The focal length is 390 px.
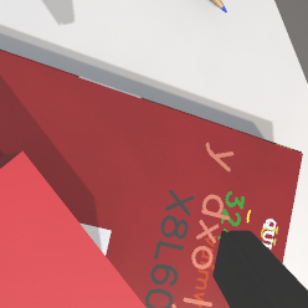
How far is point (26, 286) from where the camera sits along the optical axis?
11.7 cm

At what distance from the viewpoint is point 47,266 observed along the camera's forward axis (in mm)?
120

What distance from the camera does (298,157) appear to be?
226 millimetres

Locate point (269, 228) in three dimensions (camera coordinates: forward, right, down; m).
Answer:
(0.215, 0.056, 0.037)

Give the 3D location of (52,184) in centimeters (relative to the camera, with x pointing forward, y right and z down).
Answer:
(15.9, -4.3, 1.3)

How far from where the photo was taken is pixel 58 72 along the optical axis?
162mm

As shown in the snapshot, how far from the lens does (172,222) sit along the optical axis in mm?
187

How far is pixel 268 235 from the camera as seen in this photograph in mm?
215

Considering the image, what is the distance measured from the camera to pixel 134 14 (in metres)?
0.20

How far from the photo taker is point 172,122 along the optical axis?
0.620ft

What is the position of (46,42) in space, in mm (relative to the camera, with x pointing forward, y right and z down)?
(178, -51, -53)

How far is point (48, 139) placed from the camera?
0.16 metres
